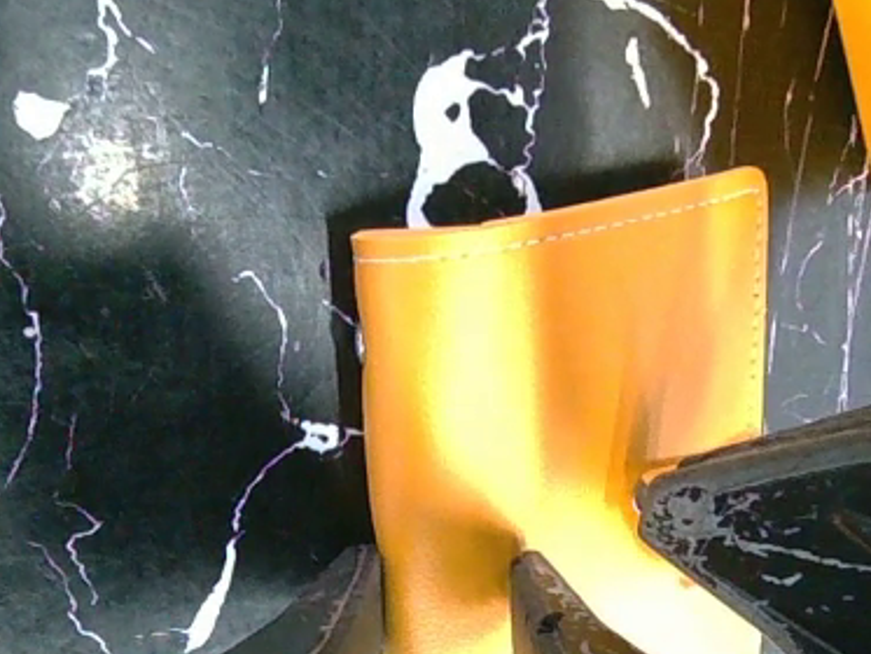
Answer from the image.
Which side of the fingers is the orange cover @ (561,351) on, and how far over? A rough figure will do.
19 millimeters to the right
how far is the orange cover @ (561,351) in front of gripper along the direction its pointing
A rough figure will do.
23 millimeters
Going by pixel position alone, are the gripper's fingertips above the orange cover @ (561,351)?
no
